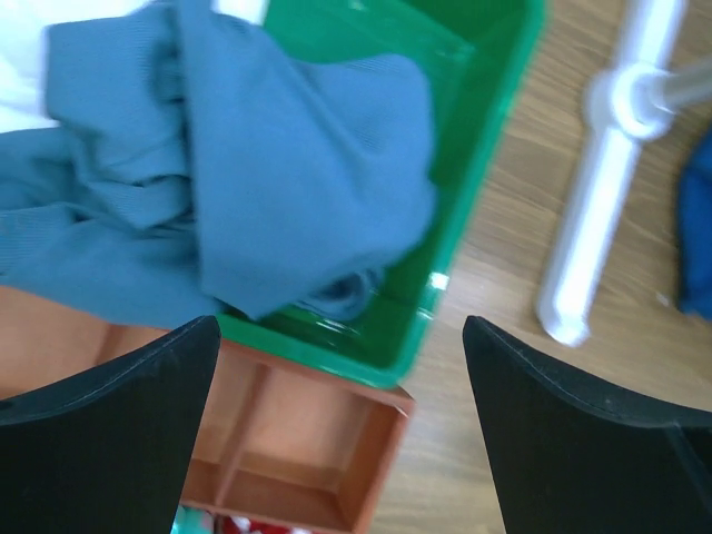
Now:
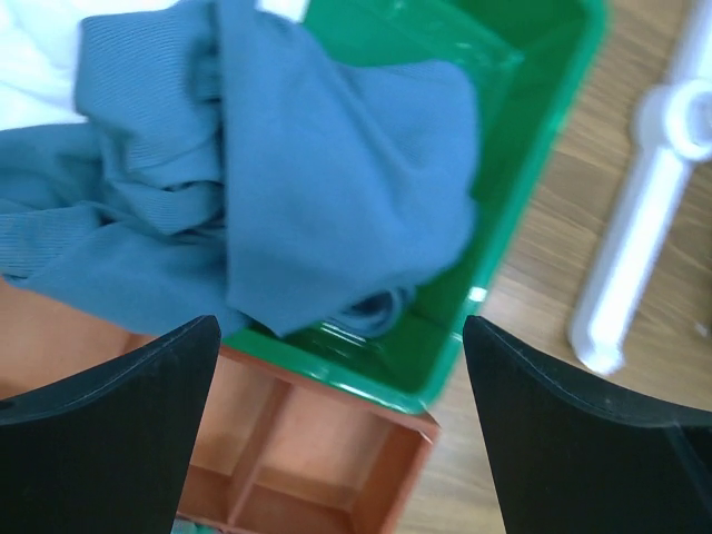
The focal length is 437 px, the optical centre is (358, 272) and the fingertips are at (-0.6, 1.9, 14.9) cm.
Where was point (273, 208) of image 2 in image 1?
[238, 198]
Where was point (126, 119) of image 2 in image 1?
[94, 120]
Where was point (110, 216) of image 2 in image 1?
[84, 214]
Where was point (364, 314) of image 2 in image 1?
[335, 297]
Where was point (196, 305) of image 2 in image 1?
[172, 294]
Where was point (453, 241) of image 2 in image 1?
[415, 224]
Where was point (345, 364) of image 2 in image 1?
[320, 345]
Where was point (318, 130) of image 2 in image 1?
[278, 123]
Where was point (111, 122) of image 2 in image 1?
[80, 123]
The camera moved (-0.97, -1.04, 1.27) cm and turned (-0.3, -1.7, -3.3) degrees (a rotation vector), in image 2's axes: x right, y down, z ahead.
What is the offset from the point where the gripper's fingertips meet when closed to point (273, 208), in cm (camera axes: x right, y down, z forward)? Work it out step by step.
In image 1: (238, 198)
Lens distortion: small
With the camera's turn undone = (238, 198) rotated by (0.3, 1.7, 3.3) degrees = (256, 190)
Shift in y = 190 - 208 = -18 px
Pixels from centre = 190 - 272 = -82 px
Depth = (focal length * move down - pixels from centre * move ahead) / shift = (437 * (-1.04) - (-82) * 1.27) / (-18) = (-454.48 - (-104.14)) / (-18) = -350.34 / (-18) = 19.5 cm
Right of the camera = (x - centre x) * depth / focal length = (273 - 358) * 19.5 / 437 = -3.8 cm
Down from the camera = (y - centre y) * depth / focal length = (208 - 272) * 19.5 / 437 = -2.9 cm
From the fingertips = (right, down, depth) - fingertips = (-3.8, -2.9, 19.5) - (-0.6, 1.9, 14.9) = (-3.2, -4.8, 4.6) cm
Would closing now pinch that exact spot? no
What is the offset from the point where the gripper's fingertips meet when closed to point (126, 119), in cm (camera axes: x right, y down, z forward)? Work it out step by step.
In image 1: (94, 120)
Lens distortion: small, but the shift is too small to rely on once the turn is undone
Estimated depth ≈ 17.0 cm
Right of the camera ≈ -9.2 cm
Down from the camera ≈ -6.0 cm
From the fingertips = (right, down, depth) - fingertips = (-9.2, -6.0, 17.0) - (-0.6, 1.9, 14.9) = (-8.6, -7.9, 2.1) cm
Would closing now pinch that exact spot? no
